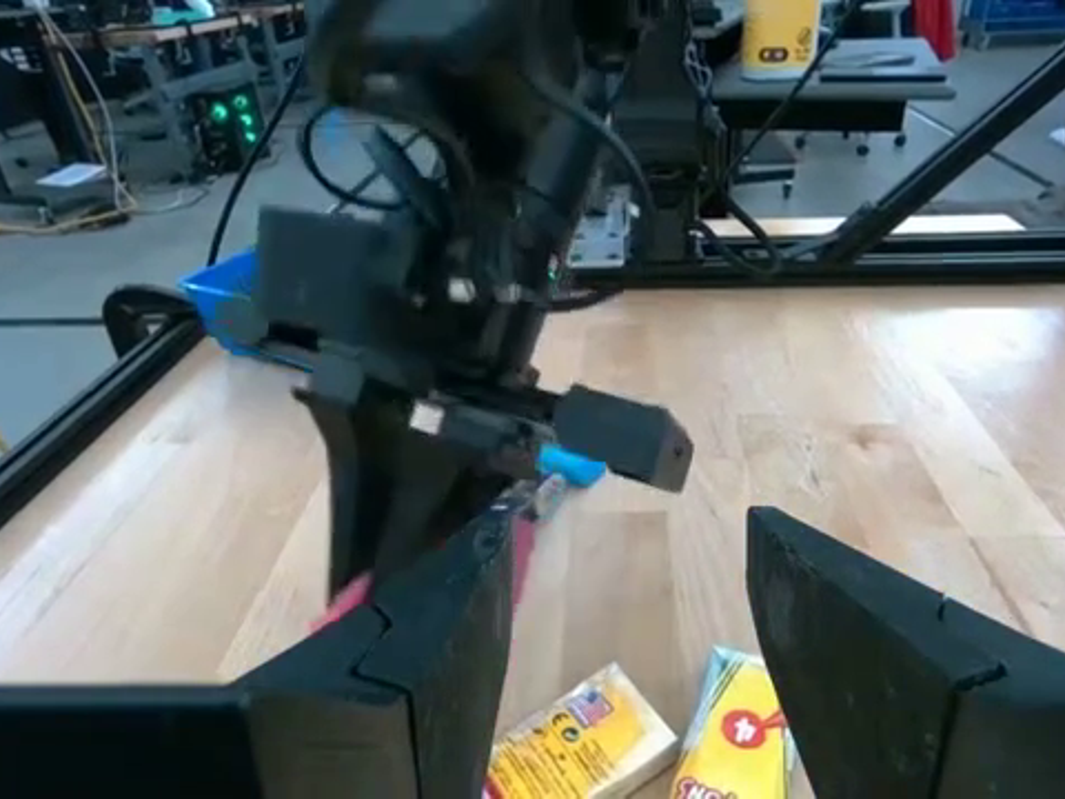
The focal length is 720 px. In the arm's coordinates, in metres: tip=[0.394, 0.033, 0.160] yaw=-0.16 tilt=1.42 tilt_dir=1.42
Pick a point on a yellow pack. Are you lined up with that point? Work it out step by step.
Yellow pack: pixel (737, 757)
Spot straight below the gripper: below the picture
Offset right in the picture ~ 0.039 m
Offset up in the picture ~ 0.061 m
Picture right, in the arm's axes = (cos(yaw), sin(yaw)) = (cos(-0.16), sin(-0.16)) = (0.987, -0.159)
Picture up, in the arm's axes = (-sin(yaw), cos(yaw)) = (0.159, 0.987)
Move = offset right * picture right + offset up * picture up = 0.039 * (0.987, -0.159) + 0.061 * (0.159, 0.987) = (0.048, 0.054) m
New position = tip + move = (0.394, 0.033) + (0.048, 0.054) = (0.442, 0.087) m
Distance to move = sqrt(0.048**2 + 0.054**2) = 0.072 m
Lined up (within 0.02 m)? 0.072 >= 0.02, so no
